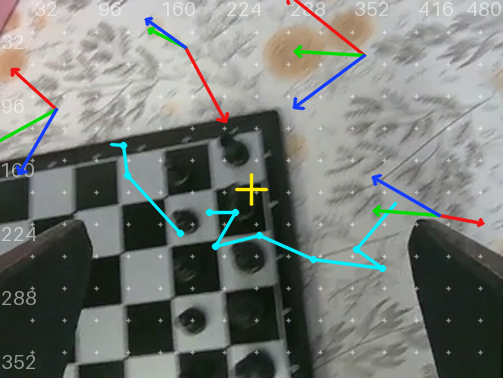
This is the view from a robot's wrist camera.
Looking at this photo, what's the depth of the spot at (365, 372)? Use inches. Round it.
around 13 inches
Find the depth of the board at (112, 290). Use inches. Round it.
around 14 inches
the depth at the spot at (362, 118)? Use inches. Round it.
around 15 inches
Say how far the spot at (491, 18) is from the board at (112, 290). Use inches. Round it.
around 12 inches
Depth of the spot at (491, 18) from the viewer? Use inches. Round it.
around 14 inches
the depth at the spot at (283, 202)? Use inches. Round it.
around 14 inches
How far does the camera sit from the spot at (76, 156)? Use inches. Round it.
around 15 inches
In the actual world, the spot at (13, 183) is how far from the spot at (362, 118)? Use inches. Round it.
around 9 inches
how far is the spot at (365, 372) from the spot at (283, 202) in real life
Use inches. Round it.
around 4 inches
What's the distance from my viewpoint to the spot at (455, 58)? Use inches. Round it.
around 14 inches
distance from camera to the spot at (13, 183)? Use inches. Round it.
around 16 inches
